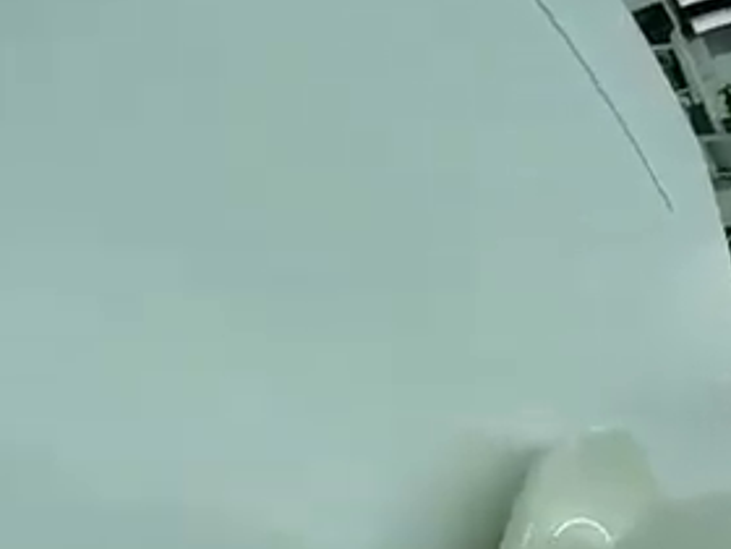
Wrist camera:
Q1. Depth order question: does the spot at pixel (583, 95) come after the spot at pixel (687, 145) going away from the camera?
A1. No.

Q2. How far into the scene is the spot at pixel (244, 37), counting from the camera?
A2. About 123 millimetres.

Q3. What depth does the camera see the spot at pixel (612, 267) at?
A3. About 255 millimetres.

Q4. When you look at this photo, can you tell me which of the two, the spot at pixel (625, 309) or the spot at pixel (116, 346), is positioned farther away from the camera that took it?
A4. The spot at pixel (625, 309).

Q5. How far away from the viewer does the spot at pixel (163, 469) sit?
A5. About 77 millimetres.

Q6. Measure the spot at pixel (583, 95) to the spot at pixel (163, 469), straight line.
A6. About 335 millimetres.

